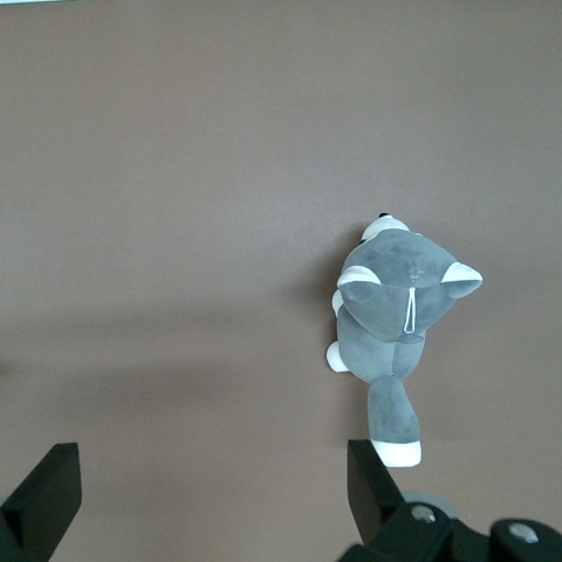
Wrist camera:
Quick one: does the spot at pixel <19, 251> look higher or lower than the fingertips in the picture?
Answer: Higher.
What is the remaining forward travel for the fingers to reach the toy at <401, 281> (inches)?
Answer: About 10.9 inches.
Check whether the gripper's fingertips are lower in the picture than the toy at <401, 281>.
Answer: Yes.
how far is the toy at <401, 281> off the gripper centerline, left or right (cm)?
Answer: 16.5 centimeters right.
